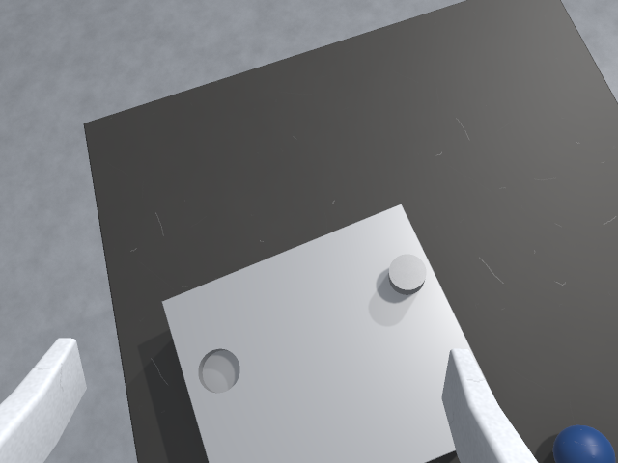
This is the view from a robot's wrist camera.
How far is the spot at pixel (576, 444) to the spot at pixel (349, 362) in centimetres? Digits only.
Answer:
18
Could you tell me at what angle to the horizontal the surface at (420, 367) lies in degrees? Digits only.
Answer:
0
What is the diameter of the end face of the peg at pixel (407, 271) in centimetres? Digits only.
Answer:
3
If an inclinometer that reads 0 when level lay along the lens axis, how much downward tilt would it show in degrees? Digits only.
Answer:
70
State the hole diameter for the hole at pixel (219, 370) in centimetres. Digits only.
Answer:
3
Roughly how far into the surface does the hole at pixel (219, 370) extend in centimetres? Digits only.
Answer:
1
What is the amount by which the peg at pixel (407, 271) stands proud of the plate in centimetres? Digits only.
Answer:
2
